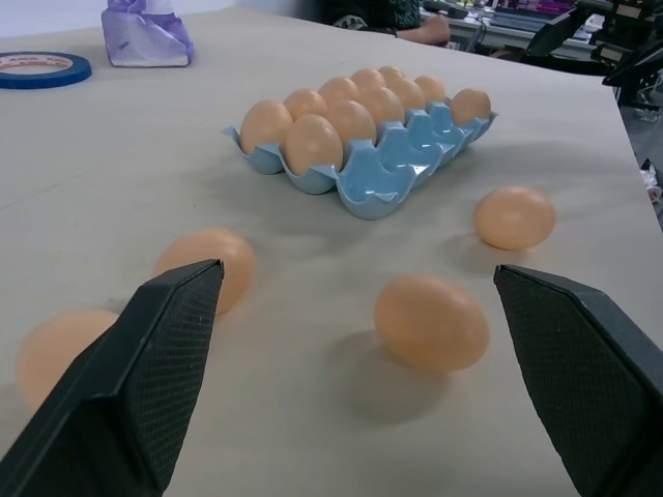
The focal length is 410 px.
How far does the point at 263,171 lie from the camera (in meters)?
0.30

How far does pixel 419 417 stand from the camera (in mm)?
150

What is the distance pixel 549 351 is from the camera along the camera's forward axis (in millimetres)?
78

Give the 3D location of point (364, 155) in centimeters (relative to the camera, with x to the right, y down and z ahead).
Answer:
(2.1, -6.1, 26.2)

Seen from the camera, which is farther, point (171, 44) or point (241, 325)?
point (171, 44)

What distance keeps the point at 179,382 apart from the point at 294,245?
0.17 meters

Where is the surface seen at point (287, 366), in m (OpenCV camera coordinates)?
(-0.018, 0.047, 0.165)

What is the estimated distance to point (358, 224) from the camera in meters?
0.26

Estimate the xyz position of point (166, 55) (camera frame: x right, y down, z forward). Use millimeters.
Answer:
(-208, -247, 509)

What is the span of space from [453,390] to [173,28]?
0.53m

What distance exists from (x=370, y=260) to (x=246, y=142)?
0.435 ft

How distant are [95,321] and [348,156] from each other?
0.622ft

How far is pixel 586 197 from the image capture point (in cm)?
32.0

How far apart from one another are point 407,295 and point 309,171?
13.5 centimetres

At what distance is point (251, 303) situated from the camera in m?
0.19

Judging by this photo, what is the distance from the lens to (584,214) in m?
0.29

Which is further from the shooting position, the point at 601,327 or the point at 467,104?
the point at 467,104

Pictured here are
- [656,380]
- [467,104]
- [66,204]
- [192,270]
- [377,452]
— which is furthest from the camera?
[467,104]

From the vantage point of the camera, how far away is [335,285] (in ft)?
0.69

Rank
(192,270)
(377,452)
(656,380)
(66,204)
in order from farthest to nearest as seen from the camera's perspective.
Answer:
(66,204) > (377,452) > (192,270) > (656,380)

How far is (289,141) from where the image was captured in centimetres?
27.8

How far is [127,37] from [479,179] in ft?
1.48

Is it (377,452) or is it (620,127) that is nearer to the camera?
(377,452)
